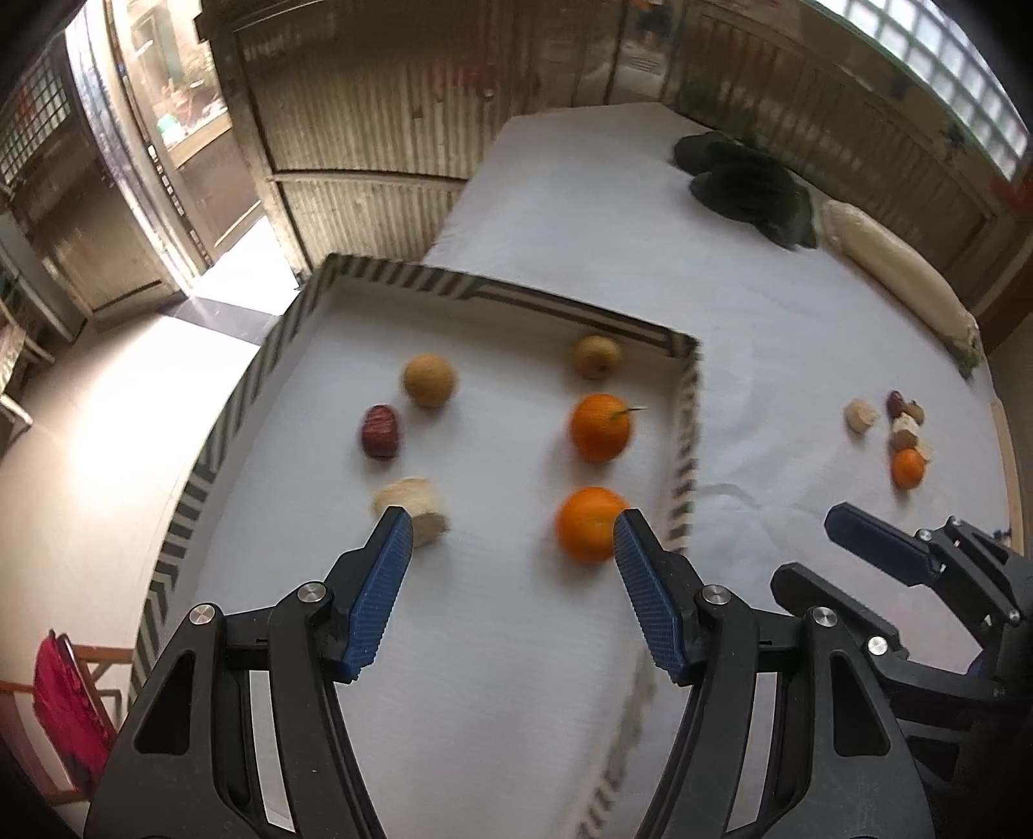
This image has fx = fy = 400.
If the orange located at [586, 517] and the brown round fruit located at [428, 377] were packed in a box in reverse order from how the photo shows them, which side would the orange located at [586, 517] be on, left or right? left
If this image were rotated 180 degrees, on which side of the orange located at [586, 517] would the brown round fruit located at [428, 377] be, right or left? right
